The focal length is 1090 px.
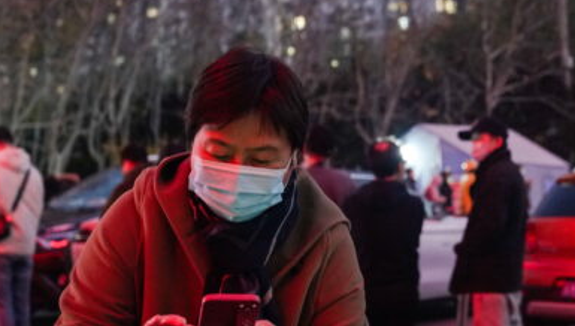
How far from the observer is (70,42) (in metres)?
29.5

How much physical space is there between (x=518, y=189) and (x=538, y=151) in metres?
15.8

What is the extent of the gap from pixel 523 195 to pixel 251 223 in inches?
210

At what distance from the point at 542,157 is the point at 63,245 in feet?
41.7

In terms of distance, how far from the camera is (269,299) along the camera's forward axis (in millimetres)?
2188

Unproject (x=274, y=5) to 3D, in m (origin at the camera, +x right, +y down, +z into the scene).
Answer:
(-0.44, -5.36, 37.24)

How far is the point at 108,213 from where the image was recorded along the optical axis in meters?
2.38

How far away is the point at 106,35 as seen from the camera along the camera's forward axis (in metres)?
31.6

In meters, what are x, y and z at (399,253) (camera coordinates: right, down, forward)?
(0.73, 0.59, 7.11)

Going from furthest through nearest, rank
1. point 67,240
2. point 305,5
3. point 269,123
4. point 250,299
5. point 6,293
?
point 305,5, point 67,240, point 6,293, point 269,123, point 250,299

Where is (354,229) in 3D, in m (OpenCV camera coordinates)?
(0.45, 0.44, 7.23)

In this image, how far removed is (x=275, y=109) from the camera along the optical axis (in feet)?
7.25

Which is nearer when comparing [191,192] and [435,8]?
[191,192]

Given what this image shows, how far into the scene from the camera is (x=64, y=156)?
97.2 feet

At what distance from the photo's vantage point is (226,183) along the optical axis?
2177mm

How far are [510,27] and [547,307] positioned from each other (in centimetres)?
2995

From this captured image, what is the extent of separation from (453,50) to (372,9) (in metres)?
3.70

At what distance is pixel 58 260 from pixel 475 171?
6220mm

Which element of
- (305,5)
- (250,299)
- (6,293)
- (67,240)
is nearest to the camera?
(250,299)

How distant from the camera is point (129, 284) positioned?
7.54ft

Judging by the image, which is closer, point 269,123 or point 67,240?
point 269,123

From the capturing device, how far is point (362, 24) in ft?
127
